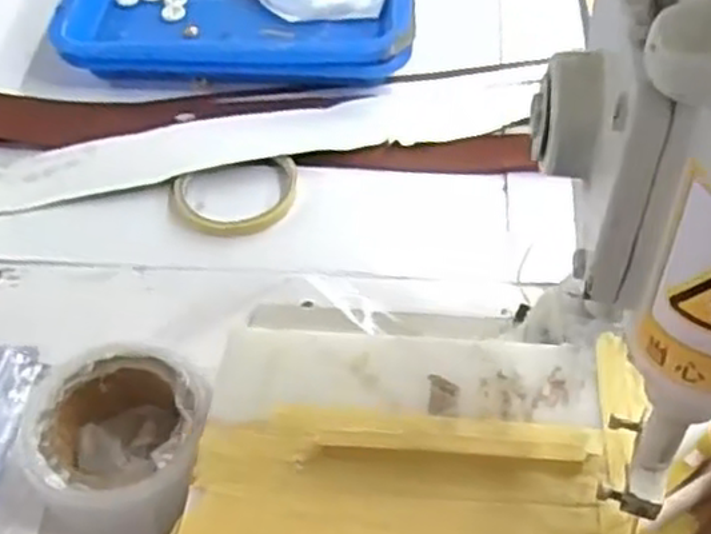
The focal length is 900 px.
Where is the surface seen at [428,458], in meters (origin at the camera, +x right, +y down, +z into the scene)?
(0.036, 0.094, 0.443)

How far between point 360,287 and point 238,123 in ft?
0.589

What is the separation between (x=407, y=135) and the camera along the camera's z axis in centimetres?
66.8

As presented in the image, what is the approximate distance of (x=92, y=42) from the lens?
28.07 inches

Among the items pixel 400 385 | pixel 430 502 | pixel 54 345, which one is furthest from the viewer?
pixel 54 345

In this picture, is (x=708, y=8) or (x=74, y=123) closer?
(x=708, y=8)

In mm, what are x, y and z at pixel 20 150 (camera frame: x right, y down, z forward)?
(-248, -87, 679)

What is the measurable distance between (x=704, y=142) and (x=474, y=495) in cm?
24.3

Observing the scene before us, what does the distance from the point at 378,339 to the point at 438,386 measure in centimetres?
4.3

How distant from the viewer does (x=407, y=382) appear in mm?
481

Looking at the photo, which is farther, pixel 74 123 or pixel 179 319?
pixel 74 123

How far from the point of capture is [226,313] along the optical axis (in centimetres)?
58.1

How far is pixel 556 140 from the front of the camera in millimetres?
292

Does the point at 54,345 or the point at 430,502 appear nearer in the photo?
the point at 430,502

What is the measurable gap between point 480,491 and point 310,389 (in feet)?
0.354

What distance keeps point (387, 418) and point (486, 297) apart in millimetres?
156

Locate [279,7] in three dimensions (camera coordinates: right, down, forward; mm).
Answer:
(-61, -211, 737)

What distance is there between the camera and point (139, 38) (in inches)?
28.70

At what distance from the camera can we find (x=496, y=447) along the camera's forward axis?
1.457ft

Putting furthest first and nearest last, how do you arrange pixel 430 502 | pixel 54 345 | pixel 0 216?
pixel 0 216, pixel 54 345, pixel 430 502

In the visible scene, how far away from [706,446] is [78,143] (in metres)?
0.489

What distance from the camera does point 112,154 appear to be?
68.1cm

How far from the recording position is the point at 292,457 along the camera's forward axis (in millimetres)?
449
